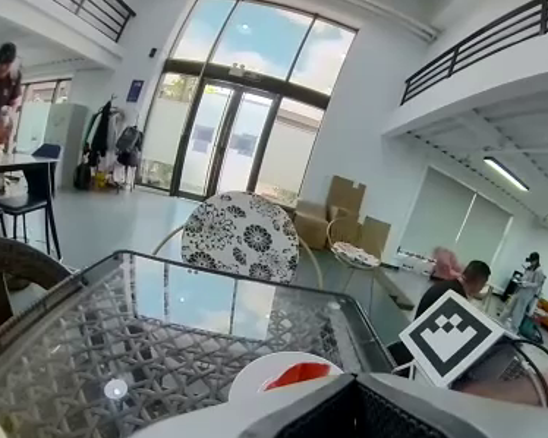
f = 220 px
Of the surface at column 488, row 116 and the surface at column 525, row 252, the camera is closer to the surface at column 488, row 116.
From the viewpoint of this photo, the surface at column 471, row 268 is 1.05 m away.
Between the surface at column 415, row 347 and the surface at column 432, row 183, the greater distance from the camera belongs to the surface at column 432, row 183.
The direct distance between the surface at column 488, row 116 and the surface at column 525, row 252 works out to 4.48 m.
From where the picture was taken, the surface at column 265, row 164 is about 4.32 m away.
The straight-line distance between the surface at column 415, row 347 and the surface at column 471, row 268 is 1.50 m.
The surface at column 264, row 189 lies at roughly 4.39 m from the camera.
